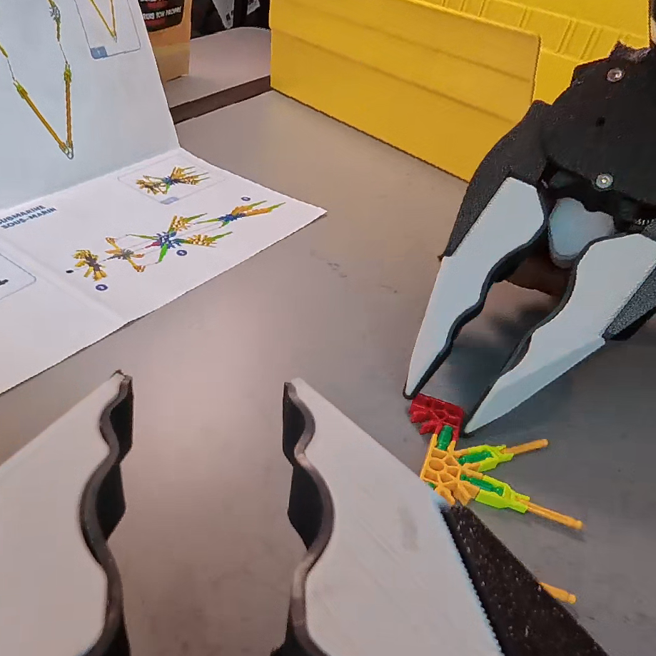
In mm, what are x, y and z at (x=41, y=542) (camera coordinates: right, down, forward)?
(-43, 32, 75)

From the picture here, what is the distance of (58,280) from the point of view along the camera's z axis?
0.320 metres

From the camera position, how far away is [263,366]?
0.956 ft

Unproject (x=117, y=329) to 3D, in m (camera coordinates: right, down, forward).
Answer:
(-0.113, 0.003, 0.294)

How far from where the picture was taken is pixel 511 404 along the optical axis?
0.270m

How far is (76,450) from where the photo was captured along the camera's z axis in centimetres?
9.8

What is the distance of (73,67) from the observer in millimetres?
404

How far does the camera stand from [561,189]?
11.23 inches

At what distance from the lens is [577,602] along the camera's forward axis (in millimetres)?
215

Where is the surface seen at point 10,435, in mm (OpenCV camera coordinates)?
(-137, 46, 223)

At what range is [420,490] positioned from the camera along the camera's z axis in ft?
0.326

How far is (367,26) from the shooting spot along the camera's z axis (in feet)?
1.743
